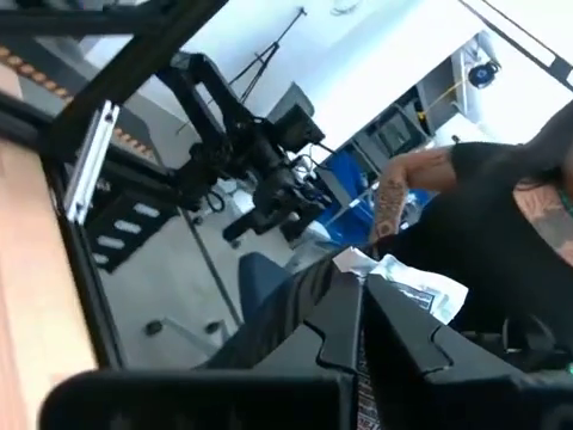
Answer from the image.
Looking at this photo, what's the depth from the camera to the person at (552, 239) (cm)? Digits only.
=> 60.9
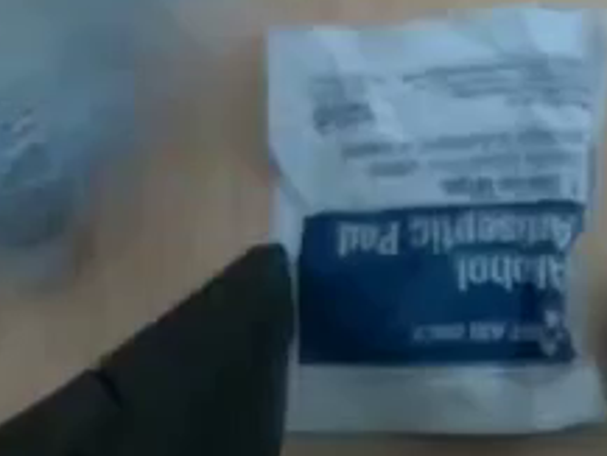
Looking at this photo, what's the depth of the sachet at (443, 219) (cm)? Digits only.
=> 10.9
